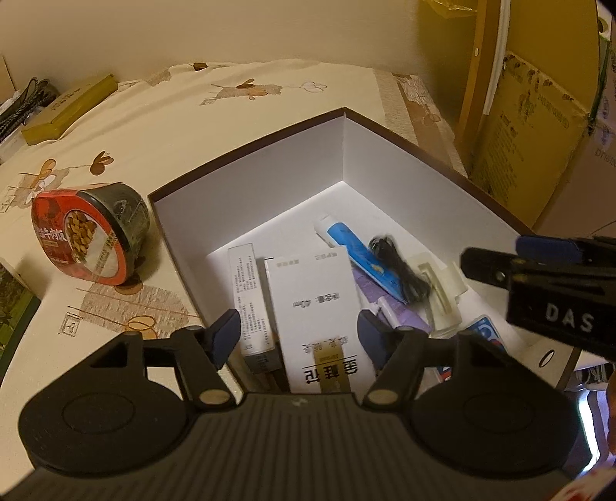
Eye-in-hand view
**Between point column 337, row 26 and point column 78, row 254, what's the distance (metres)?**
0.819 m

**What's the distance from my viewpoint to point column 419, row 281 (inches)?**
10.6 in

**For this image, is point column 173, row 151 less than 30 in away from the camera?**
yes

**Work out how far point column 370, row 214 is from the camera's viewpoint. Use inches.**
14.4 in

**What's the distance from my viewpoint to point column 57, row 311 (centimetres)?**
29.3 cm

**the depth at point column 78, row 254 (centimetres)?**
29.4 cm

